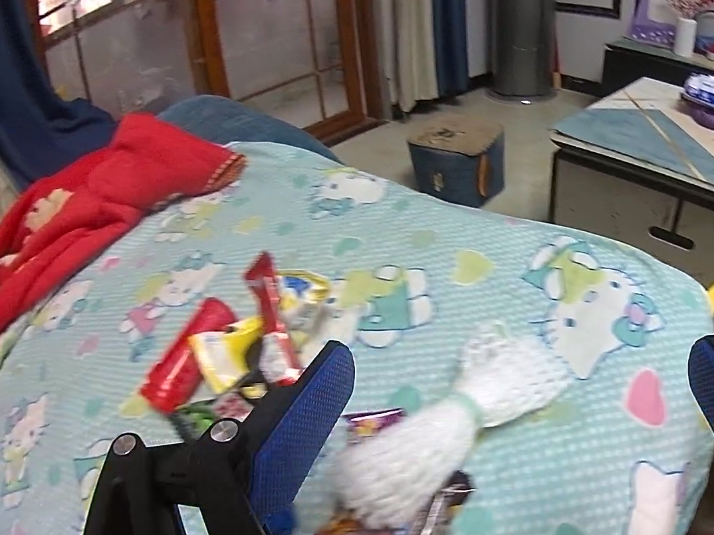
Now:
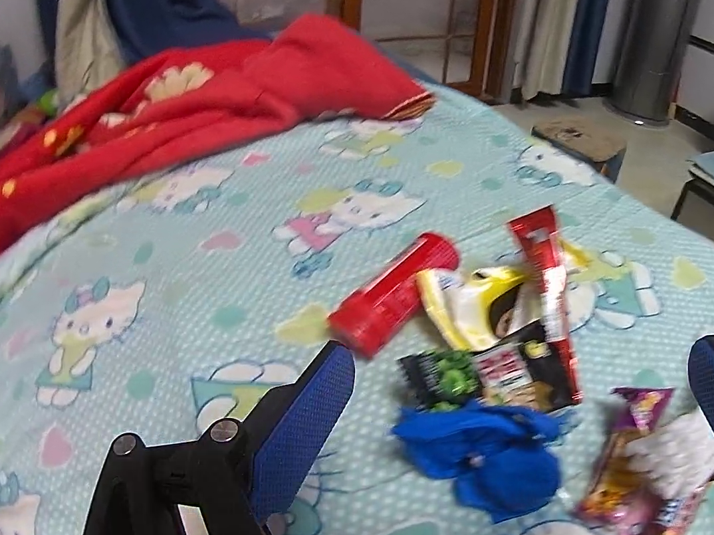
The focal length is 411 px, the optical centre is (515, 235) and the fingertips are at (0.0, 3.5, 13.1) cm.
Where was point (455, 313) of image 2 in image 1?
[217, 368]
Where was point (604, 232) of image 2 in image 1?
[384, 246]
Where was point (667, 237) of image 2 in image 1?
[454, 232]
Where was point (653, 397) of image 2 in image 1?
[371, 422]
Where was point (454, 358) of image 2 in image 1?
[203, 409]
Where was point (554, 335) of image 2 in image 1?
[277, 374]
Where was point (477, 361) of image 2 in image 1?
[215, 409]
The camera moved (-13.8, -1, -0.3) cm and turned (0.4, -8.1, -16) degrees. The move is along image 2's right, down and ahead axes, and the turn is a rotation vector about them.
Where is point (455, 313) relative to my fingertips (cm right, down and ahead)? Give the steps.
In image 1: (217, 368)
Lens distortion: too large to triangulate
Estimated depth ≈ 22.2 cm
Right of the camera = (x − centre x) × depth / focal length = (455 − 515) × 22.2 / 411 = -3.2 cm
Down from the camera = (y − centre y) × depth / focal length = (313 − 235) × 22.2 / 411 = 4.2 cm
From the fingertips = (right, down, depth) − fingertips = (-3.2, 4.2, 22.2) − (0.0, 3.5, 13.1) = (-3.2, 0.7, 9.1) cm
Between the fingers? no
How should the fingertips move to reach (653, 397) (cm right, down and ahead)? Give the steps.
In image 1: (371, 422)
Lens distortion: too large to triangulate
Estimated depth ≈ 18.9 cm
Right of the camera ≈ 7.0 cm
Down from the camera ≈ 8.2 cm
From the fingertips = (right, down, depth) − fingertips = (7.0, 8.2, 18.9) − (0.0, 3.5, 13.1) = (7.0, 4.7, 5.8) cm
Between the fingers? no
